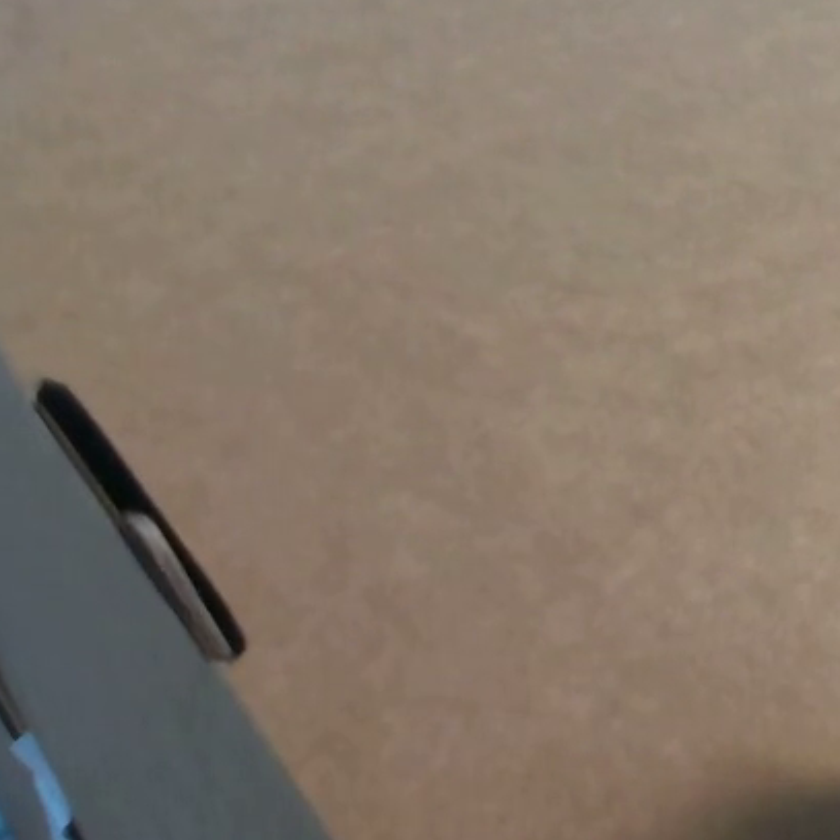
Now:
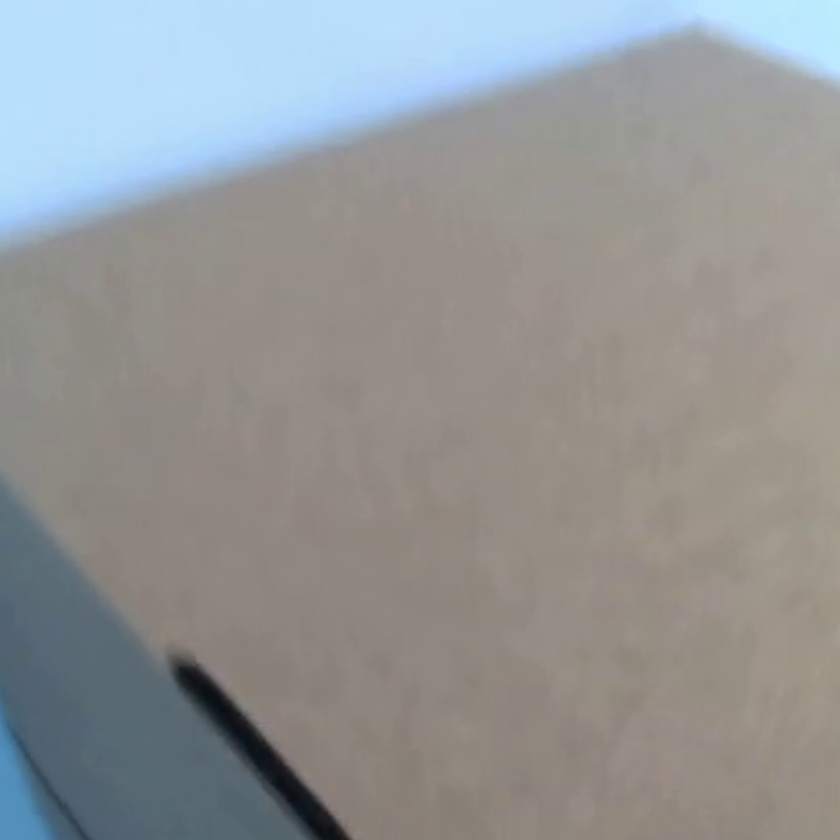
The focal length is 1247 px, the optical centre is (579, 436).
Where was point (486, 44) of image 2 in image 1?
out of view
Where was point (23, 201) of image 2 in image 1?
out of view
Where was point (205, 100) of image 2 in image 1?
out of view
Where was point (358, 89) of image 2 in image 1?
out of view
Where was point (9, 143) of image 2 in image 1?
out of view
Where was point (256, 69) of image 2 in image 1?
out of view
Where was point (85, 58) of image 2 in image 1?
out of view
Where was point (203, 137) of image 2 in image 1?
out of view
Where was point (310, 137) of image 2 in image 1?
out of view
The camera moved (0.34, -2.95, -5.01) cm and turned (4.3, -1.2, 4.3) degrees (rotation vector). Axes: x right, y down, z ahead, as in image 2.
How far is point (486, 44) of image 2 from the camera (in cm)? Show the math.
Same point in image 1: out of view, so can't triangulate
Depth ≈ 40.5 cm
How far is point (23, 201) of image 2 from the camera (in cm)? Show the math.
Same point in image 1: out of view, so can't triangulate
Depth ≈ 33.2 cm
